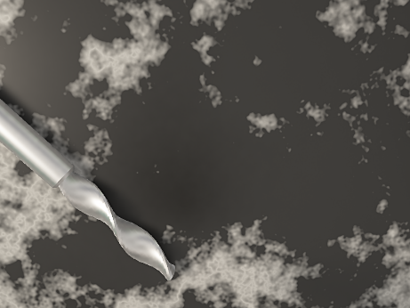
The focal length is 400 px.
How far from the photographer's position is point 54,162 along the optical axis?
15.0 centimetres

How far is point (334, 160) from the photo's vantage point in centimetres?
17.4

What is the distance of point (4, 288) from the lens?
0.167 meters

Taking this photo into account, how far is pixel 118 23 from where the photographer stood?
15.5cm

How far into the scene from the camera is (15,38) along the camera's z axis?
152 millimetres

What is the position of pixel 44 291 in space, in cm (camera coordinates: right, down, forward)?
(-7.1, 6.1, 16.9)

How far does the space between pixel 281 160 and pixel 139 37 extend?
77mm

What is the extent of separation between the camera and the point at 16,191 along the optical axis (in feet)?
0.528

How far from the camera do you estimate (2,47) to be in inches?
5.96

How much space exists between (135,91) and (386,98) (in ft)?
0.340

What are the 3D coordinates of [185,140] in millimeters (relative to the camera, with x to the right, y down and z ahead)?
(-8, -6, 166)

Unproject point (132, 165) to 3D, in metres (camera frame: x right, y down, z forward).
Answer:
(-0.030, 0.005, 0.165)

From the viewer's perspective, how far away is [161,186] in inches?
6.60

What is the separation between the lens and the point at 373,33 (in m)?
0.167
